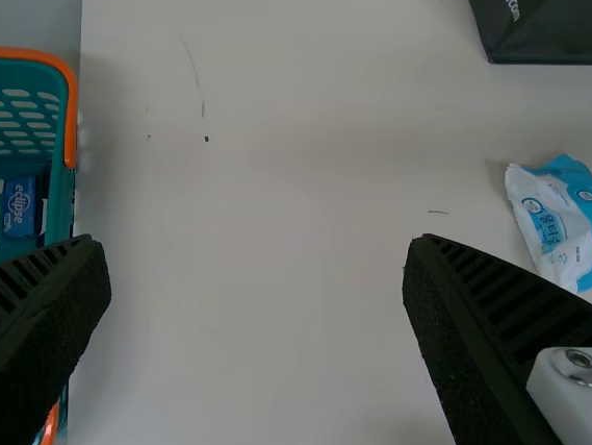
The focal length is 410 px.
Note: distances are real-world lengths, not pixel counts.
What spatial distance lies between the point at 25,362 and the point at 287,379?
31.6cm

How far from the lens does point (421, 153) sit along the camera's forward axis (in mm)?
453

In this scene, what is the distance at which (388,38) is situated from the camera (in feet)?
1.612

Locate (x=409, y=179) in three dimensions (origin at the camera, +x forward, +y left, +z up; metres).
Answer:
(0.441, -0.122, 0.046)

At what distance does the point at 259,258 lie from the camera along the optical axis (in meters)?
0.393

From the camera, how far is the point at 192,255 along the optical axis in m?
0.384

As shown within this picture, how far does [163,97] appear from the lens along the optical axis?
0.425 meters

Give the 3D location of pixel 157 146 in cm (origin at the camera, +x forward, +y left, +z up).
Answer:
(40.9, 14.2, 7.8)

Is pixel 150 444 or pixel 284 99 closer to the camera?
pixel 150 444

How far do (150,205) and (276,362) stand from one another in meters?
0.189

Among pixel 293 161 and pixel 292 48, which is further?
pixel 292 48

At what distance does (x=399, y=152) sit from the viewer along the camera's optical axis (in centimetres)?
44.8

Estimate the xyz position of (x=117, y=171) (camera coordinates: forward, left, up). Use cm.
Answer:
(39.5, 17.8, 5.1)

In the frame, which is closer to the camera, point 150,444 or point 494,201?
point 150,444

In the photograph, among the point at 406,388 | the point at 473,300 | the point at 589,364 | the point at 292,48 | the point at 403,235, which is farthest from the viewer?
the point at 292,48

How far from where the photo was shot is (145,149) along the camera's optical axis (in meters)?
0.406

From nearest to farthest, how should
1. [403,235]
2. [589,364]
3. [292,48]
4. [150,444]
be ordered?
[589,364]
[150,444]
[403,235]
[292,48]

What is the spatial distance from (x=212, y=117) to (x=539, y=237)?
36.2 centimetres

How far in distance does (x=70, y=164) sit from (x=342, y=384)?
303 millimetres

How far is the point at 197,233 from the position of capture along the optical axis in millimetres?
390

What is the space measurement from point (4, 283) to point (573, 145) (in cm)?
56.9

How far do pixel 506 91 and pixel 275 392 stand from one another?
1.423 feet

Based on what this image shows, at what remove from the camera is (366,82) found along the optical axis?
46.8 cm
